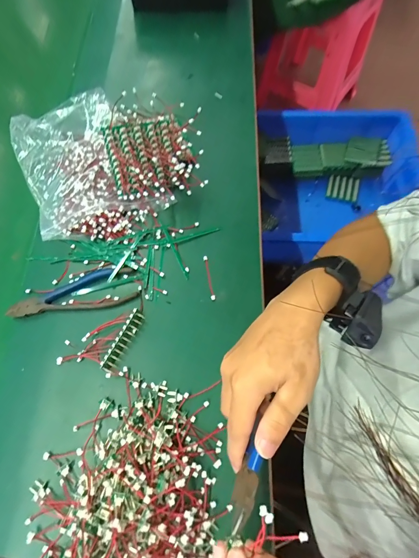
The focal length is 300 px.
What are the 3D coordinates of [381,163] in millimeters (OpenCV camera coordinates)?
(495, -332, 872)

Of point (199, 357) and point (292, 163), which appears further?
point (292, 163)

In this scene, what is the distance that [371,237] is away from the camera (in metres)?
0.380

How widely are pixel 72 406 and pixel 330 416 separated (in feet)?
1.144

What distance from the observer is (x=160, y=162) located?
40.0cm

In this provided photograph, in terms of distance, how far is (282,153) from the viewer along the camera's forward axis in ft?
2.818

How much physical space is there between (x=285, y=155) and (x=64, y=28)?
2.378 feet

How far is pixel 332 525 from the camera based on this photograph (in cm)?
41.3

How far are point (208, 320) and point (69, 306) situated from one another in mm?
166

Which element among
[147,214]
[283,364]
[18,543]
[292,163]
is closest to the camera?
[283,364]

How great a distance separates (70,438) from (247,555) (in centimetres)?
20.5

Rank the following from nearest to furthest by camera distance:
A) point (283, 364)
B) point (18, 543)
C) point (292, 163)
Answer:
1. point (283, 364)
2. point (18, 543)
3. point (292, 163)

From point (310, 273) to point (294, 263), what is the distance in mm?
506

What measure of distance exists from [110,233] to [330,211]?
698 mm

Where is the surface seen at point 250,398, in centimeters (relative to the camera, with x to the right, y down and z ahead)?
(3.1, 9.2, 23.4)

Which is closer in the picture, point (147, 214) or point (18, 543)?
point (18, 543)

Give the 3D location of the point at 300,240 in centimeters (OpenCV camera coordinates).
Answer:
(20.5, -8.7, 68.2)

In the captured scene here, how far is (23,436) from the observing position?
312 millimetres

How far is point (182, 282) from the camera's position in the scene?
37.6cm

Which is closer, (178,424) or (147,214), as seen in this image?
(178,424)

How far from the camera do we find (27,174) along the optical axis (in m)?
0.436

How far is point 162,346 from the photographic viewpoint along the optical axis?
350mm

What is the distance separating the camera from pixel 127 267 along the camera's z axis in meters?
0.375
